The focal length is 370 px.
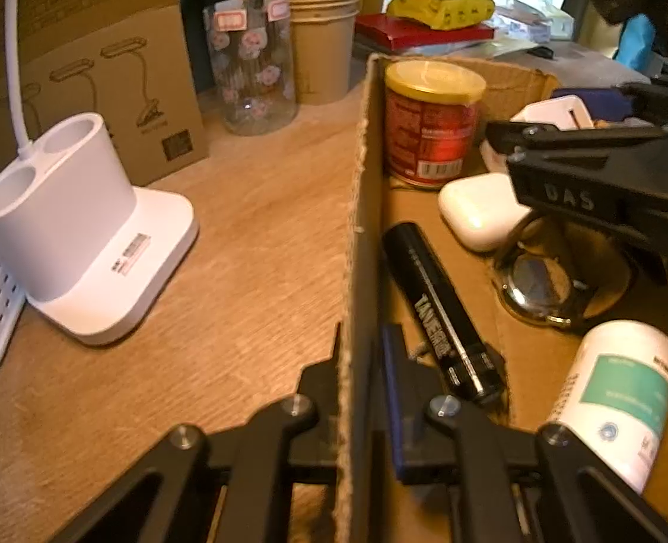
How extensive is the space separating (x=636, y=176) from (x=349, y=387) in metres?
0.090

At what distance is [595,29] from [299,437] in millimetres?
1272

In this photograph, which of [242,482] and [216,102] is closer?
[242,482]

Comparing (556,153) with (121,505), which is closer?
(121,505)

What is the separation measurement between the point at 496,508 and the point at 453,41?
461mm

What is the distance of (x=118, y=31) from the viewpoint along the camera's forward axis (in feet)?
0.496

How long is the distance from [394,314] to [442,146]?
95 mm

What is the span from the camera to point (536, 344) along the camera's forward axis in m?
0.139

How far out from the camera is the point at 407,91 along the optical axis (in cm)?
16.4

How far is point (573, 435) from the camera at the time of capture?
0.206 feet

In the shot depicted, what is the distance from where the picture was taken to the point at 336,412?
3.25 inches

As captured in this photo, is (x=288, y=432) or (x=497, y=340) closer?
(x=288, y=432)

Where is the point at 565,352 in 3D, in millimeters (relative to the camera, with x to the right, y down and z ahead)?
(101, 38, 135)

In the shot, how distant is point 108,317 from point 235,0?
9.75 inches

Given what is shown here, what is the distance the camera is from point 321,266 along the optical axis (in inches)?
7.09

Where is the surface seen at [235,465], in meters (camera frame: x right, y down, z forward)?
(-0.020, 0.039, 0.063)

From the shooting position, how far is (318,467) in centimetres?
7.0

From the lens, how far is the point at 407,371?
9.5 centimetres

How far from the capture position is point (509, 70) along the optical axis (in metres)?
0.188

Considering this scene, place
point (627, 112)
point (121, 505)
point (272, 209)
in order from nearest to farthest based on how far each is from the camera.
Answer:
point (121, 505), point (627, 112), point (272, 209)

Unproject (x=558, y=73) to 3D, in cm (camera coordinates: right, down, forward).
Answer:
(28.7, -25.3, 35.3)

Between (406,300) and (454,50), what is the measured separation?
0.374 metres

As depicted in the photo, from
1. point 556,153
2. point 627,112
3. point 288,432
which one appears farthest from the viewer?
point 627,112
